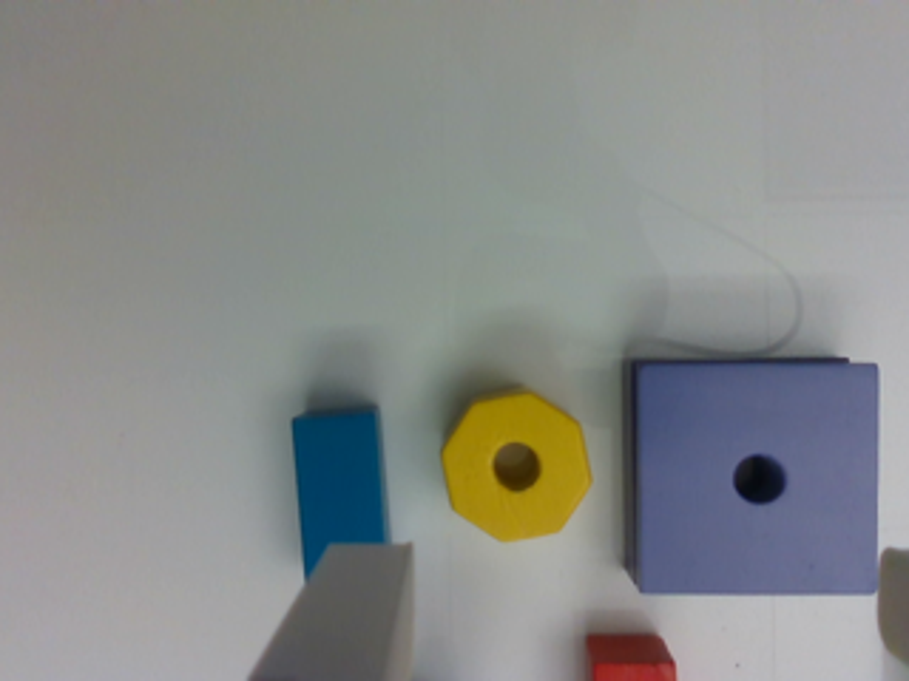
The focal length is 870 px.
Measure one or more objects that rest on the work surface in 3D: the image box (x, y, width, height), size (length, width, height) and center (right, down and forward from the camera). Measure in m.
1. purple square block: [631, 360, 247, 233], [0.081, 0.078, 0.029], [0.102, 0.046, 0.312] m
2. yellow octagonal block: [443, 392, 148, 150], [0.049, 0.048, 0.029], [0.022, 0.043, 0.313] m

